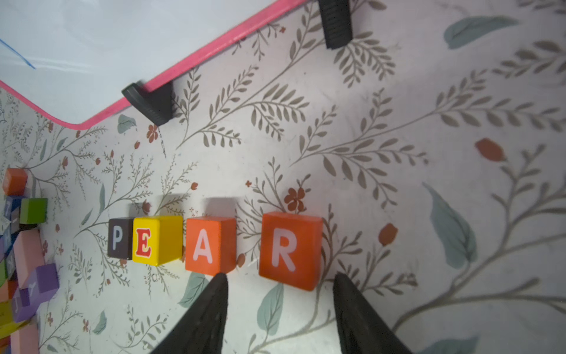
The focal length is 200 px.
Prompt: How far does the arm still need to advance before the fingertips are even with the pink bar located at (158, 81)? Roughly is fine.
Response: 9 centimetres.

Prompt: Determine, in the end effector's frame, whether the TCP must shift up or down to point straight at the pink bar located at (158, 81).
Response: Up.

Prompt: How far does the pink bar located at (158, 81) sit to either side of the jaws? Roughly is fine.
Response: Left: 9 centimetres.

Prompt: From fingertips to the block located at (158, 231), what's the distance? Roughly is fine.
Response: 9 centimetres.

